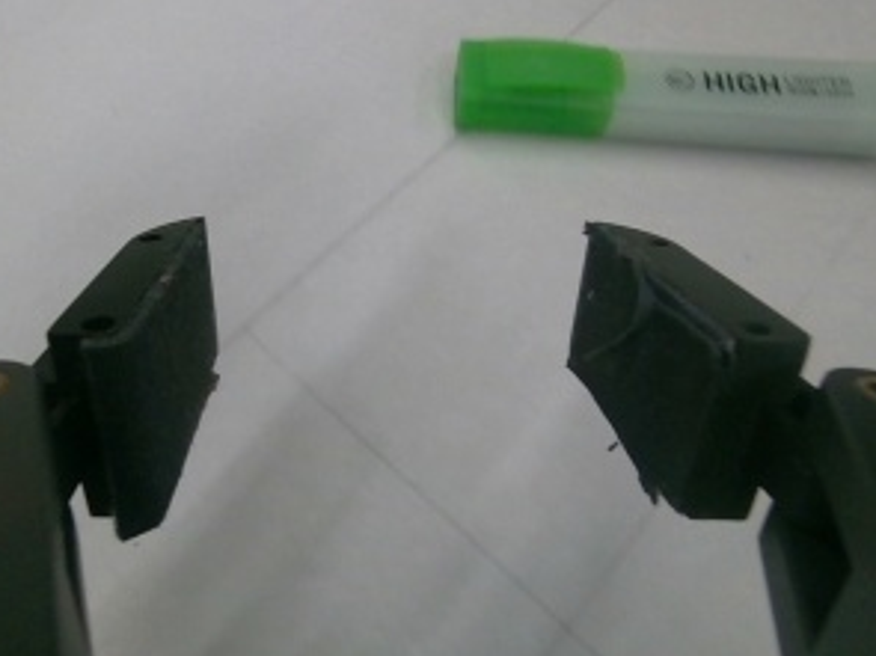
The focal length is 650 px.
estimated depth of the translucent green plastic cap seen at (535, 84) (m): 0.16
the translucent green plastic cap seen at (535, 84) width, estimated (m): 0.02
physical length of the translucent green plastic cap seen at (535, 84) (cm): 4
